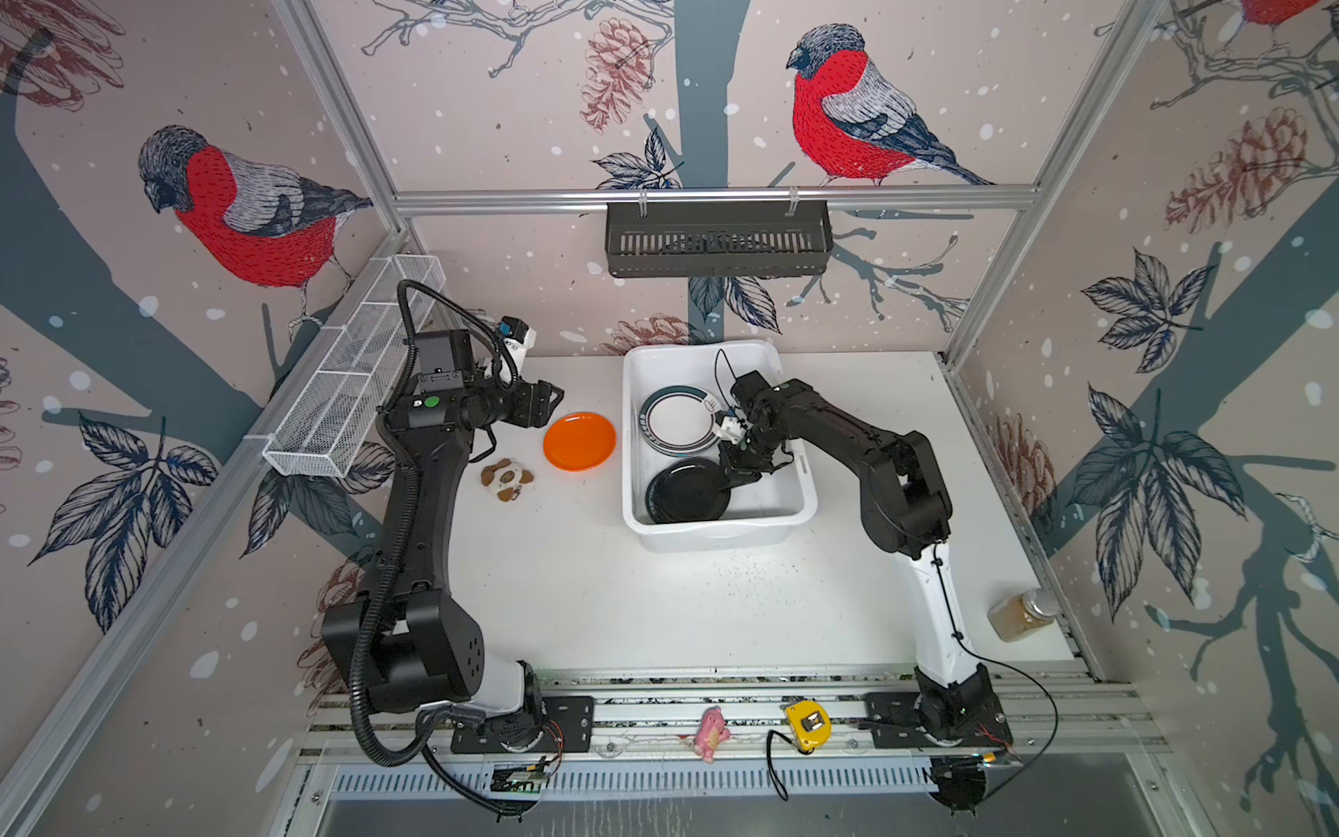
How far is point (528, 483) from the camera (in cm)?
100.9
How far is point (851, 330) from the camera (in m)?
1.225
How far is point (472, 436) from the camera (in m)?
0.585
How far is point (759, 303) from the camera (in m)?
1.180
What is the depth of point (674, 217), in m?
0.960
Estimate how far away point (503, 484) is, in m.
0.983
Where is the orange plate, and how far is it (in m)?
(582, 443), 1.057 m
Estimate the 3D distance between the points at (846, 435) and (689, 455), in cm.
41.5
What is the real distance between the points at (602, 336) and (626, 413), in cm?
35.5
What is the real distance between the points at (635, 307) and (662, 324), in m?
0.080
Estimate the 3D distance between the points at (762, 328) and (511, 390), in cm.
71.4
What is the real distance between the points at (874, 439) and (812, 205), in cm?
49.7
